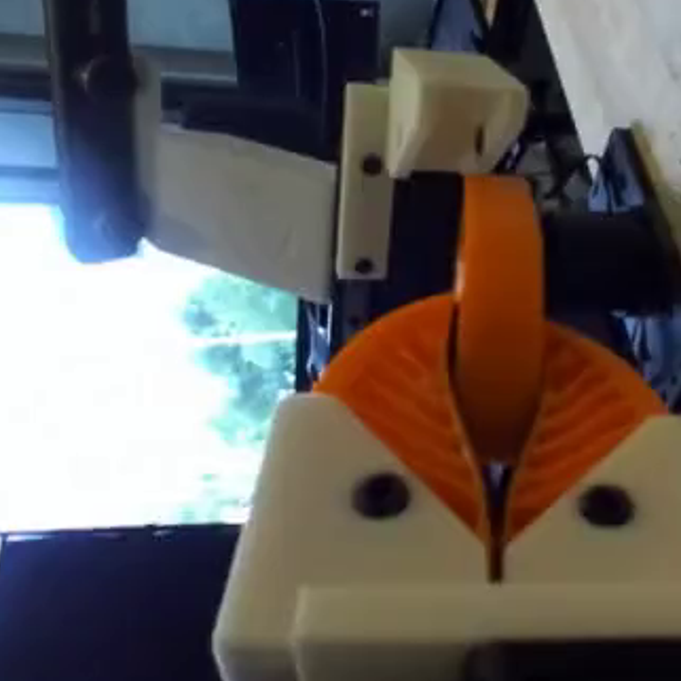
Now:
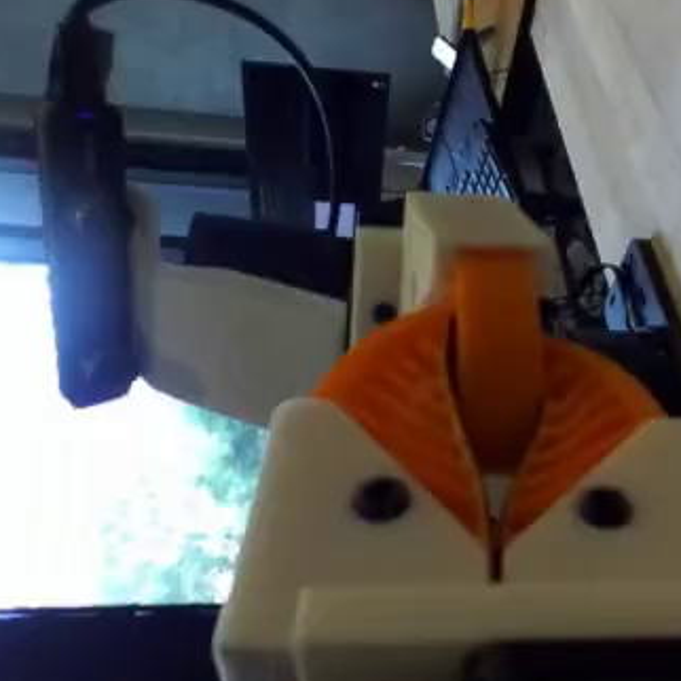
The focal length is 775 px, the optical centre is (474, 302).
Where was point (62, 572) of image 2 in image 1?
[79, 501]
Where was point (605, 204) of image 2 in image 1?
[590, 98]
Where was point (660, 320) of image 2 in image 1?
[639, 200]
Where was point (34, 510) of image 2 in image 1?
[48, 444]
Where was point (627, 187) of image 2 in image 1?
[609, 81]
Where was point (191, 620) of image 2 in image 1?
[205, 538]
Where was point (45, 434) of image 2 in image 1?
[54, 371]
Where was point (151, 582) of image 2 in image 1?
[165, 510]
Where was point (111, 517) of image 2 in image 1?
[123, 449]
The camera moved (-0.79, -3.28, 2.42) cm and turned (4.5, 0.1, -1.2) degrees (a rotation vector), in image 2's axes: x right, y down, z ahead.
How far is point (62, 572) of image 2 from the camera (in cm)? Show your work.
In image 1: (79, 501)
Lens distortion: small
With the camera's turn undone = (79, 501) rotated by (-4.5, -0.1, 1.2) degrees = (63, 559)
Shift in y = 559 − 572 = -13 px
Pixels from centre = 559 − 302 = 257 px
Depth = (focal length × move down − pixels from centre × move ahead) ÷ shift = (775 × (-3.28) − 257 × 2.42) ÷ (-13) = (-2542 − 621.94) ÷ (-13) = -3163.94 ÷ (-13) = 243.4 cm
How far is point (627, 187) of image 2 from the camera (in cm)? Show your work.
In image 1: (609, 81)
Lens distortion: small
With the camera's turn undone = (609, 81) rotated by (-4.5, -0.1, 1.2) degrees = (609, 148)
Shift in y = 148 − 187 = -39 px
Pixels from centre = 148 − 302 = -154 px
Depth = (focal length × move down − pixels from centre × move ahead) ÷ shift = (775 × (-3.28) − (-154) × 2.42) ÷ (-39) = (-2542 − (-372.68)) ÷ (-39) = -2169.32 ÷ (-39) = 55.6 cm
